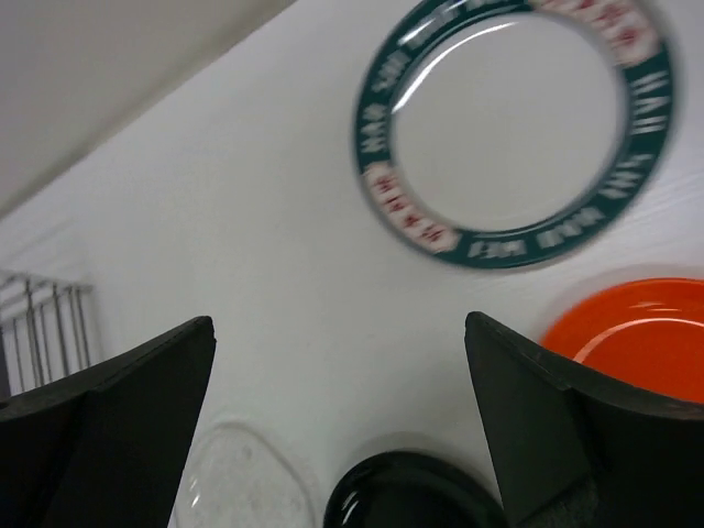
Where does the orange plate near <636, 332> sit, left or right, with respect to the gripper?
Right.
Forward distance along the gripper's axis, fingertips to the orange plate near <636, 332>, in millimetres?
49 millimetres.
